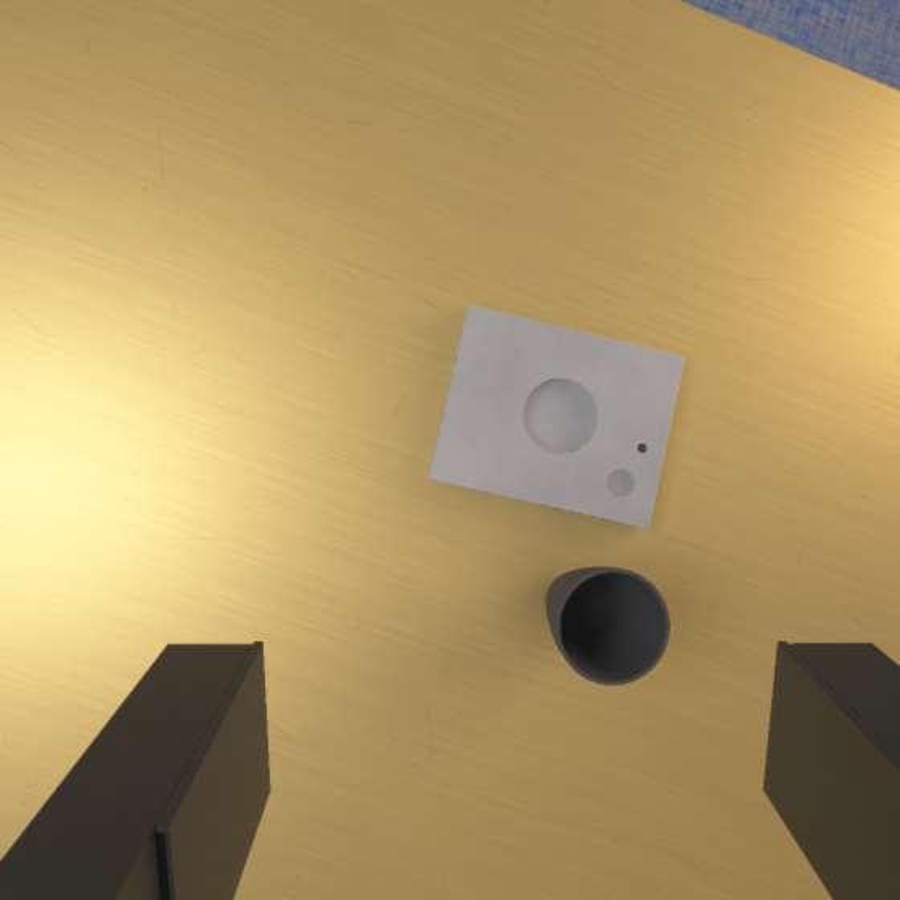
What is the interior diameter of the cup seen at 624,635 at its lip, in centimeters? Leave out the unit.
4
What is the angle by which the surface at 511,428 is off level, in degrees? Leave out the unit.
0
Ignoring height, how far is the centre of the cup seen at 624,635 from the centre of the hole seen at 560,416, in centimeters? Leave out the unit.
9
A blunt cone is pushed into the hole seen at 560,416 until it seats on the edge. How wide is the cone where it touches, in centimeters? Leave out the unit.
3
